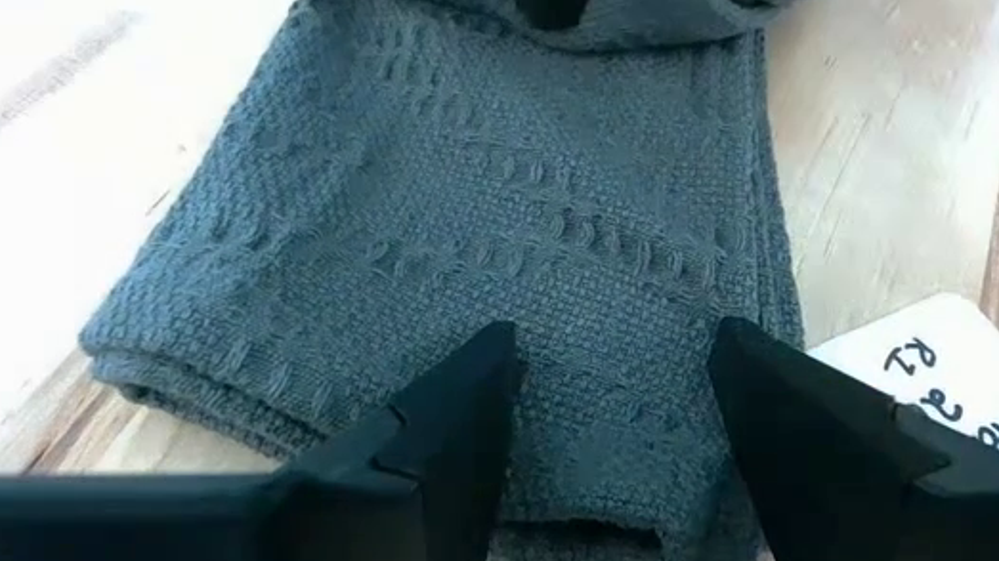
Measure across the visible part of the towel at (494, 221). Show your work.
True size ≈ 12.7 cm
Endpoints: (188, 187), (787, 254)
Size in pixels = √((787 - 188)² + (254 - 187)²) = 603 px
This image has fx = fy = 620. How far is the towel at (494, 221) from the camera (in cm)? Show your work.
Depth = focal length · true size / size in pixels = 620 · 12.7 / 603 = 13.1 cm
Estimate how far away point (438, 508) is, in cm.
6.1
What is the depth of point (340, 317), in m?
0.119
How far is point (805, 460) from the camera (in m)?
0.077
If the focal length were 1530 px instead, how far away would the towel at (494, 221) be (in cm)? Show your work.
Depth = focal length · true size / size in pixels = 1530 · 12.7 / 603 = 32.2 cm
